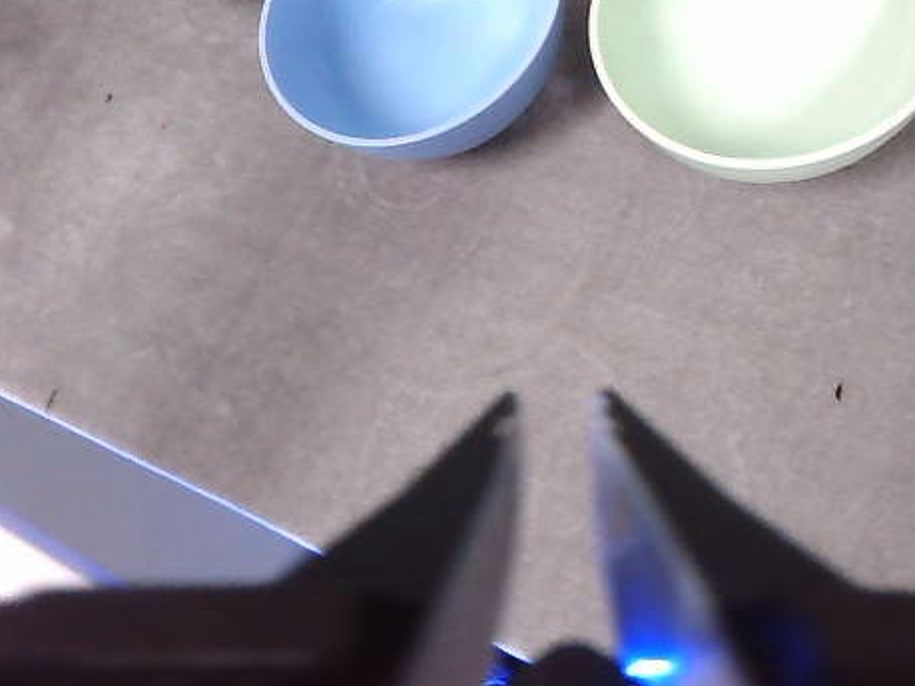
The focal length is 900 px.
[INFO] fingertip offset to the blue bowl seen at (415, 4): Left by 0.069 meters, up by 0.021 meters, forward by 0.331 meters.
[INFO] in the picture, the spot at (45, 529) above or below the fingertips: Below.
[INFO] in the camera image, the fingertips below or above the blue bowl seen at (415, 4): Below.
